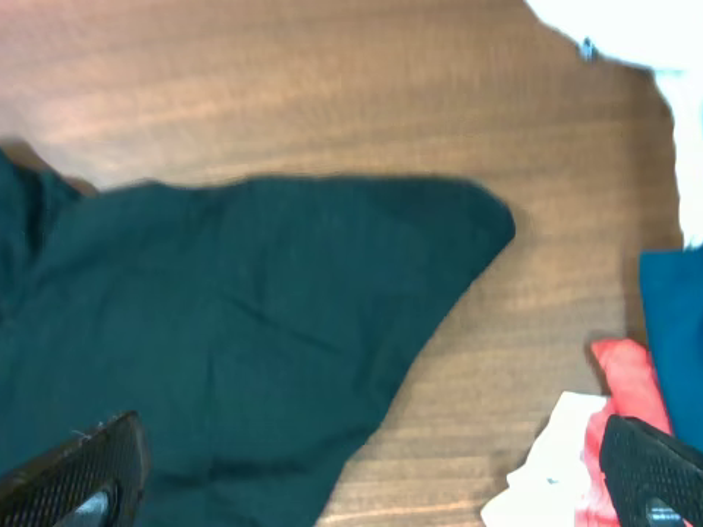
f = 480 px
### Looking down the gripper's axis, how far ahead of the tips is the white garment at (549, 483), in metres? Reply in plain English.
Along the tool axis, the white garment at (549, 483) sits beyond the tool tip by 0.140 metres.

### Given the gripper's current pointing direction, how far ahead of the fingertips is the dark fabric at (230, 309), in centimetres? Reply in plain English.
The forward distance from the fingertips along the approach axis to the dark fabric at (230, 309) is 23.1 centimetres.

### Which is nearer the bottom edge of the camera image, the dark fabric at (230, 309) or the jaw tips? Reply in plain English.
The jaw tips are closer to the bottom edge than the dark fabric at (230, 309).

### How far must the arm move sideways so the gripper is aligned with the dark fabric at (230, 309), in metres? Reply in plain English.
Taken left-right from the claw, the dark fabric at (230, 309) is located 0.114 metres to the left.

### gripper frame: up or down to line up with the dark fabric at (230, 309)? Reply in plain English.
In the end effector's frame, pointing straight at the dark fabric at (230, 309) requires the gripper to move down.

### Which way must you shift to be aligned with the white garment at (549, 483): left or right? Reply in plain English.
Relative to my fingers, the white garment at (549, 483) is on my right.

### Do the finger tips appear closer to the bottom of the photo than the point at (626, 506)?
No.

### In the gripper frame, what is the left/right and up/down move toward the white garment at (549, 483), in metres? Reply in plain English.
The sideways and vertical offset from the gripper's axis to the white garment at (549, 483) is 0.103 metres to the right and 0.177 metres down.

